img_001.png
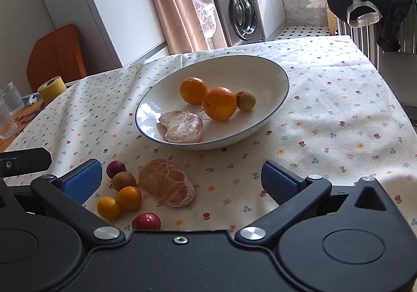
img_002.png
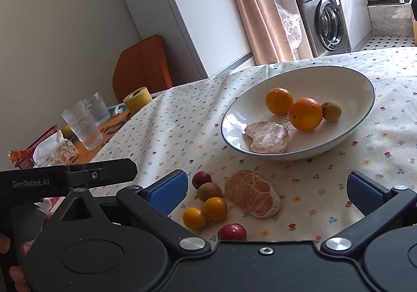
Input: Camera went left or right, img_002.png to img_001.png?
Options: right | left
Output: right
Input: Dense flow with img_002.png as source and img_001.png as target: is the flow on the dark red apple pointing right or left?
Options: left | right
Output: left
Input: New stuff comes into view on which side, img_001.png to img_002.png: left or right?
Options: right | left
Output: left
